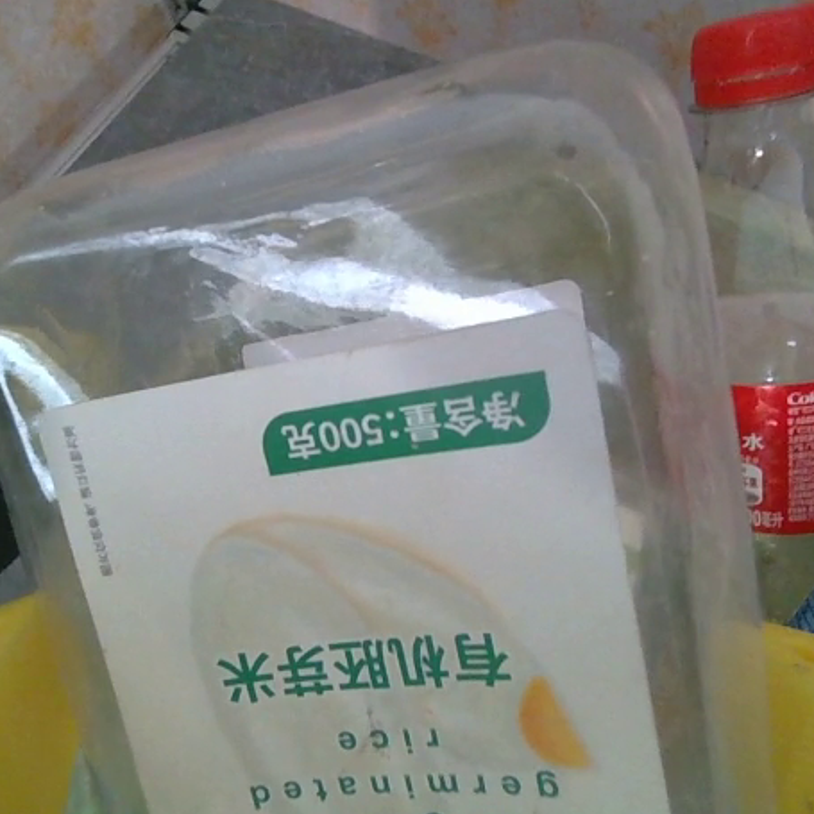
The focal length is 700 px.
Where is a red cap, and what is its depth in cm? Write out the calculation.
Location: (761, 58)
Edge pixels: (757, 14), (773, 99)
Size in pixels = √((773 - 757)² + (99 - 14)²) = 86 px
True size ≈ 1.9 cm
Distance from the camera = focal length × true size / size in pixels = 700 × 1.9 / 86 = 15.5 cm
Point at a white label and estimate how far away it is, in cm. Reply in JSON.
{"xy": [351, 559], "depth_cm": 7.2}
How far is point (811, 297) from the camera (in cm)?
16.9
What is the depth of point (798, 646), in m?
0.080
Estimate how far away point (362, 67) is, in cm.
62.8
